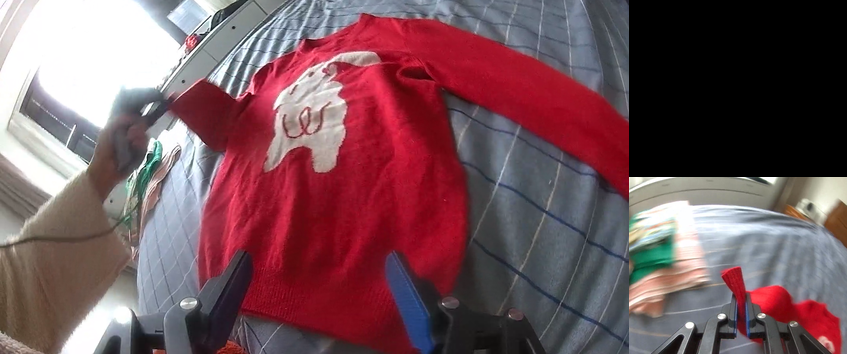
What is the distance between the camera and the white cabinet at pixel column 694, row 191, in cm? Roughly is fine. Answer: approximately 104 cm
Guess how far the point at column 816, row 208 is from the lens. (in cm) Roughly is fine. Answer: approximately 118 cm
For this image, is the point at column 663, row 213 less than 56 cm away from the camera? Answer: yes
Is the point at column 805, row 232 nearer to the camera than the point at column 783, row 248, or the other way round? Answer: the point at column 783, row 248
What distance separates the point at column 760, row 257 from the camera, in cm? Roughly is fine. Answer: approximately 31 cm
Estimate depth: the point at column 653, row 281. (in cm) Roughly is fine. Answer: approximately 18 cm
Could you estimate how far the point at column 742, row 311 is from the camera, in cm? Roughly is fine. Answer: approximately 9 cm
